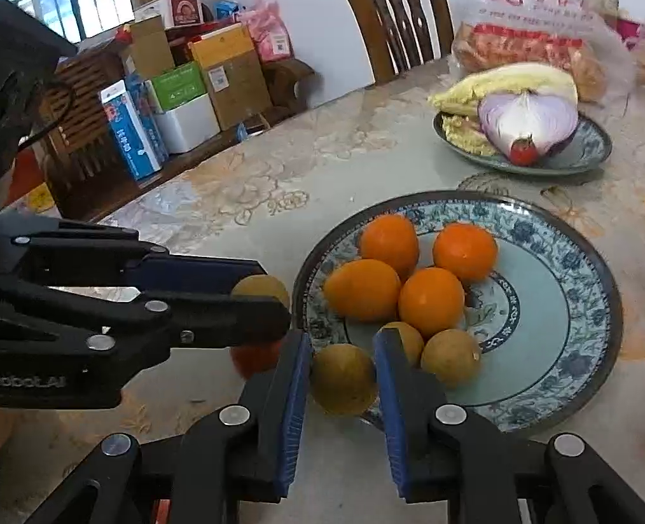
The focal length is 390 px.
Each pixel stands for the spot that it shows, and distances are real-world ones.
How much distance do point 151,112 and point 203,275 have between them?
1.56m

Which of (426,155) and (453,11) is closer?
(426,155)

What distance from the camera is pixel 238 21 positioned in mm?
1561

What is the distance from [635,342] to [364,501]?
0.16 m

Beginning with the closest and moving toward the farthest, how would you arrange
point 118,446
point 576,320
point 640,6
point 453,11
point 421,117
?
point 118,446, point 576,320, point 421,117, point 640,6, point 453,11

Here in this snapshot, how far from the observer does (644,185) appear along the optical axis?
0.828 ft

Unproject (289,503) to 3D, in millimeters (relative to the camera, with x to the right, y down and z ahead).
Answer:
(-15, 102, 143)

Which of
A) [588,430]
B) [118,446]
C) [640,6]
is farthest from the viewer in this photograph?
[640,6]

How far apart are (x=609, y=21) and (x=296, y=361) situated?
2.690 ft

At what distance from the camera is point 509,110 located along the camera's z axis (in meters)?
0.28

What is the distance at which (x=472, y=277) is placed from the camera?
194 millimetres

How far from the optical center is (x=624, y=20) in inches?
18.26

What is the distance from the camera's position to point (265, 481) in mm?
67

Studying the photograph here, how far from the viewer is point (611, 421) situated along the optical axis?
13.4 centimetres

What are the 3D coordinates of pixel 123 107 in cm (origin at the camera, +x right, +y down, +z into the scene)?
(-76.3, -57.0, 126.0)

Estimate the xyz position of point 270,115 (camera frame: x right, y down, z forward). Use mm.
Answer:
(-234, -641, 1630)

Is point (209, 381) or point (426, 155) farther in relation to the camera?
point (426, 155)

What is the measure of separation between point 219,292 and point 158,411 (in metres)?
0.08

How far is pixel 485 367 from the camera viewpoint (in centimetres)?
16.9

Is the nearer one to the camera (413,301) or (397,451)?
(397,451)

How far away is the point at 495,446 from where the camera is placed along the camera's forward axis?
66mm

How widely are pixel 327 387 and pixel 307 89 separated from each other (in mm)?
1789

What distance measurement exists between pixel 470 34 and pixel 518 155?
1.118ft
